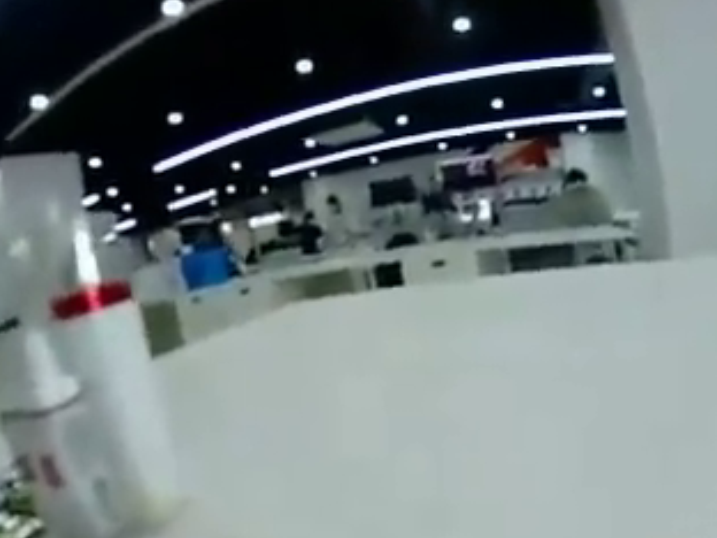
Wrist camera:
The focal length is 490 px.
When you look at this photo, can you tell me which of the two, the bottles near (83, 408) or the point at (465, 109), is positioned farther away from the camera that took it?

The point at (465, 109) sits farther back.

Distance from camera: which is greater, the point at (488, 265) or the point at (685, 267)?

My answer is the point at (488, 265).

Could you estimate how far the point at (368, 387) is from the camera?

The camera is 0.40 meters from the point at (368, 387).

For this image, determine the depth of the point at (320, 281).

3.22 meters or so.

